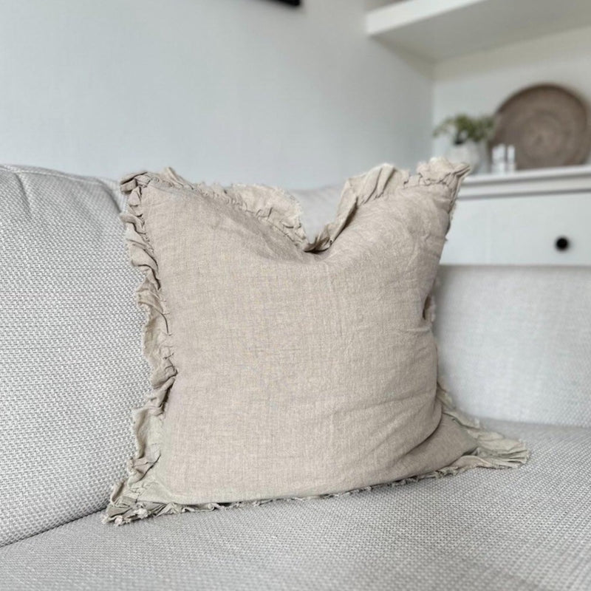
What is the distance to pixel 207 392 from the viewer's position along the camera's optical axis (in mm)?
683

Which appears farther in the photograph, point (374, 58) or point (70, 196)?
point (374, 58)

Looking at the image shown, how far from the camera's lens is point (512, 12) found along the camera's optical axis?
1.80 m

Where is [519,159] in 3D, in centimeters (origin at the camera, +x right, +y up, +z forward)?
(74, 45, 202)

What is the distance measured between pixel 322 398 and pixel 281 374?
0.17 ft

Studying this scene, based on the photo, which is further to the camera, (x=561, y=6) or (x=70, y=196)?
(x=561, y=6)

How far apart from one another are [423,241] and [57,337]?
1.54 ft

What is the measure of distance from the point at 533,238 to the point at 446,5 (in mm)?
709

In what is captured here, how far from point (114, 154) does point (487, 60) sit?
4.71 ft

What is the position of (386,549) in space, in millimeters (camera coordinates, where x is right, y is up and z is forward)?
(85, -238, 573)

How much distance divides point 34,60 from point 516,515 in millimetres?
1089

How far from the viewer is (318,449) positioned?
658 mm

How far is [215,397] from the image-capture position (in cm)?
68

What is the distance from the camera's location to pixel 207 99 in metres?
1.44

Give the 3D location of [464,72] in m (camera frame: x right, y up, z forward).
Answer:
(0.60, 0.79, 2.18)

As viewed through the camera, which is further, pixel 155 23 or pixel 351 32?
pixel 351 32

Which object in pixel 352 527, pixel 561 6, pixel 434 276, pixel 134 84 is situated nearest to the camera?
pixel 352 527

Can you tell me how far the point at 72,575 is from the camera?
1.84 ft

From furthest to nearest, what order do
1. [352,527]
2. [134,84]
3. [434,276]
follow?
[134,84] → [434,276] → [352,527]

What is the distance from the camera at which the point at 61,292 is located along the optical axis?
745 mm

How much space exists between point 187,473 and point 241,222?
0.96 feet

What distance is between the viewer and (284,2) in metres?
1.60

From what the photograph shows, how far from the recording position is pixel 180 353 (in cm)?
72
